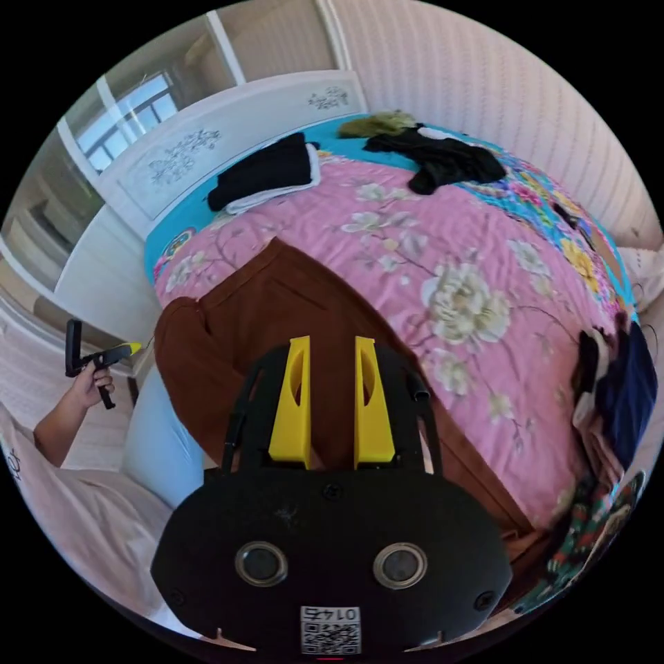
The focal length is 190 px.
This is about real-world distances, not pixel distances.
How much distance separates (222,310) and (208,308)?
33mm

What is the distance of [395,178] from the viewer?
385 mm

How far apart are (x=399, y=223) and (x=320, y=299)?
229 mm

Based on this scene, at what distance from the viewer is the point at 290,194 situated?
415 mm

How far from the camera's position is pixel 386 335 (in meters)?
0.25

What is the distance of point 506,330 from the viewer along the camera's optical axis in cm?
22.3

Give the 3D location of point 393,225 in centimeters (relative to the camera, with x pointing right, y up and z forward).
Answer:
(11.6, 22.3, 32.9)

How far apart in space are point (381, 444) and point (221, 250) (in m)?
0.48

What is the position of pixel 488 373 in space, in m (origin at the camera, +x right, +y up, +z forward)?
(0.209, -0.045, 0.209)

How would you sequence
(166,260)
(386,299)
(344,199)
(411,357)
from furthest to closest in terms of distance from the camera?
(166,260) > (344,199) > (386,299) > (411,357)

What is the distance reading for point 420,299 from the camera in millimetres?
273

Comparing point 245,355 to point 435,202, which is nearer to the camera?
point 245,355

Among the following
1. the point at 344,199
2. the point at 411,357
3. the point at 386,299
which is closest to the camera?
the point at 411,357

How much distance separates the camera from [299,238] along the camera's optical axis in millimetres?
346

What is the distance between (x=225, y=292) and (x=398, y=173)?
1.750 ft

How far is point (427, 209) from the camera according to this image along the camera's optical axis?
1.076 ft

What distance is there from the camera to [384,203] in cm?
35.3

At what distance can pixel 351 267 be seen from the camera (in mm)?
309

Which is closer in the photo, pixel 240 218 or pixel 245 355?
pixel 245 355

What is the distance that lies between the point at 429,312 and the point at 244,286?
301 millimetres

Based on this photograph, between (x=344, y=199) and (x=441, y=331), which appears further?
(x=344, y=199)

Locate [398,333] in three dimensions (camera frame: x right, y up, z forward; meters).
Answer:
(0.089, 0.009, 0.259)

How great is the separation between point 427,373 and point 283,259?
284 mm
